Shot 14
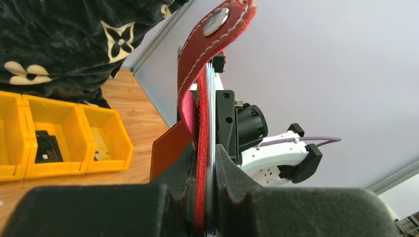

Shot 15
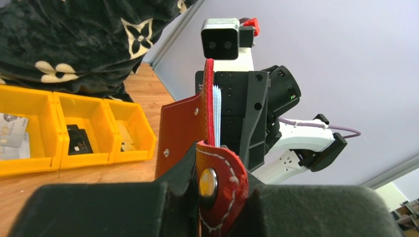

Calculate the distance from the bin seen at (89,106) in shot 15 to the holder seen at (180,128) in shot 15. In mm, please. 513 mm.
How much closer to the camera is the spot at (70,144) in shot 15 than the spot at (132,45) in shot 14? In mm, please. 172 mm.
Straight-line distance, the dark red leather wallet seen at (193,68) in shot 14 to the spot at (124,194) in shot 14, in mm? 72 mm.
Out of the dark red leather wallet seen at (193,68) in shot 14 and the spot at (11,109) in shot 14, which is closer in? The dark red leather wallet seen at (193,68) in shot 14.
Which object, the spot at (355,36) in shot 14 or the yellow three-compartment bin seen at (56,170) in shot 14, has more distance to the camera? The spot at (355,36) in shot 14.
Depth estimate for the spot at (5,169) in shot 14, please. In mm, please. 405 mm.
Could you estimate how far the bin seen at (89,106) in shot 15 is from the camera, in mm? 574 mm.
